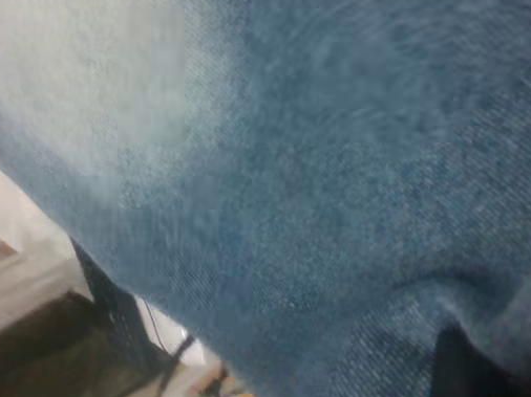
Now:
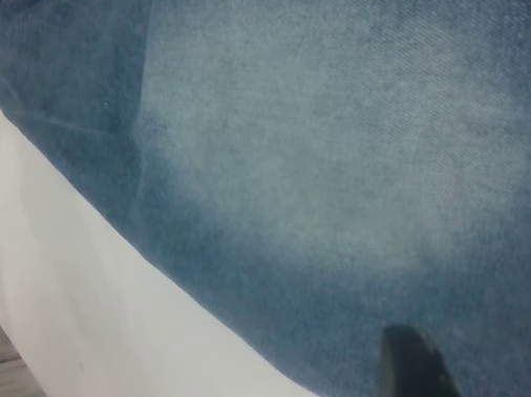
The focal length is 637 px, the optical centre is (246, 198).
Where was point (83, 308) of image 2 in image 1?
out of view
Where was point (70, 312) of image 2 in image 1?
out of view
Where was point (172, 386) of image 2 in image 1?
out of view
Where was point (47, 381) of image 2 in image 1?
out of view
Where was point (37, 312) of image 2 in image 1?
out of view
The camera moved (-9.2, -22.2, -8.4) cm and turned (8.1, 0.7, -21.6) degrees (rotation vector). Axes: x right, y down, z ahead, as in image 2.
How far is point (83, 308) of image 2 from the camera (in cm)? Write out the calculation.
Match in image 1: out of view, so can't triangulate
Estimated depth ≈ 41.2 cm
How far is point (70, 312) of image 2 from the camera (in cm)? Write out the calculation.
Match in image 1: out of view, so can't triangulate
Estimated depth ≈ 42.7 cm
